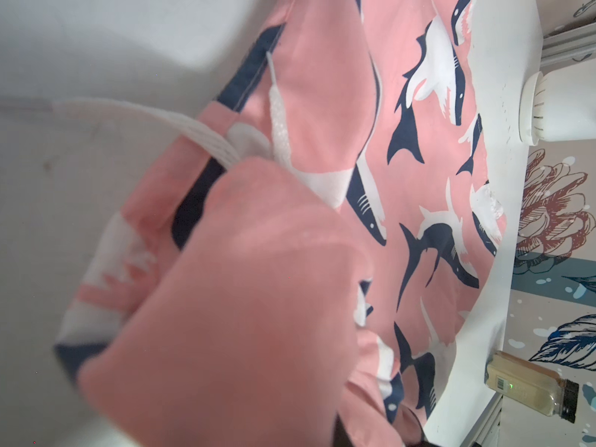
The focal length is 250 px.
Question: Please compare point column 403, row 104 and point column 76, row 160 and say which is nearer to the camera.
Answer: Point column 76, row 160

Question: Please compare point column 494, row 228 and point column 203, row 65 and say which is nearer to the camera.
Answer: Point column 203, row 65

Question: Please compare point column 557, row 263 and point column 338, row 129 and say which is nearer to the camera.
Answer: Point column 338, row 129

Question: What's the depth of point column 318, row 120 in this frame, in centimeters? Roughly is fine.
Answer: Approximately 9 cm

